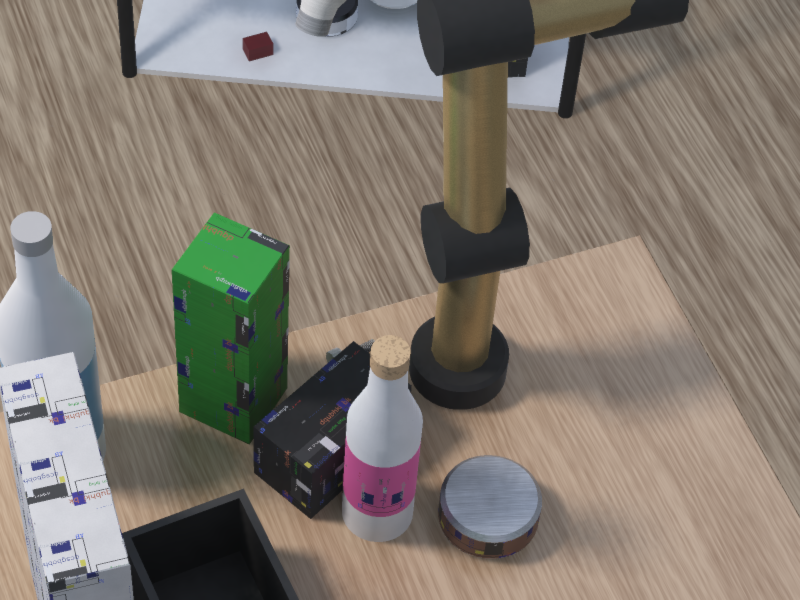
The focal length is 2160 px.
range to the can @ (489,506): 1.78 meters
the box @ (231,326) to the point at (399,553) dist: 0.24 meters
depth to the bottle @ (382,447): 1.68 meters
the box @ (231,326) z distance from camera: 1.72 meters
